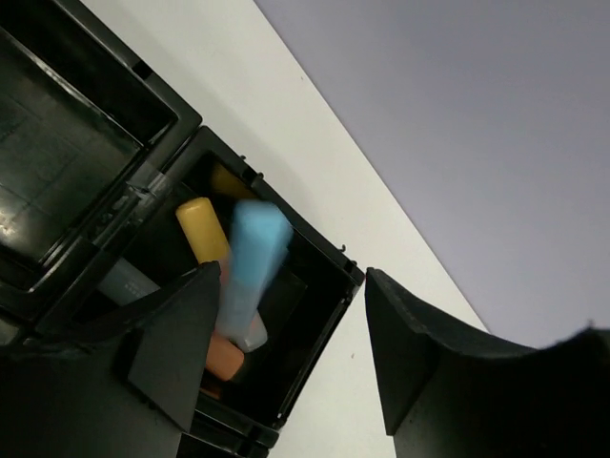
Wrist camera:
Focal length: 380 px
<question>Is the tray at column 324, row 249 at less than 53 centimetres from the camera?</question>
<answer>Yes.</answer>
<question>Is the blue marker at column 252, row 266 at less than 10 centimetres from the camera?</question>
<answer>No.</answer>
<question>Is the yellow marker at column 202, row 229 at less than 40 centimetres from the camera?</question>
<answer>Yes.</answer>
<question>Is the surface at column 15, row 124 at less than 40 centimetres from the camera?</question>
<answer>Yes.</answer>
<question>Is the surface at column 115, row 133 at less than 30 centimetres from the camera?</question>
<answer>Yes.</answer>
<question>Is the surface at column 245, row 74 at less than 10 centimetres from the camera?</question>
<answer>No.</answer>
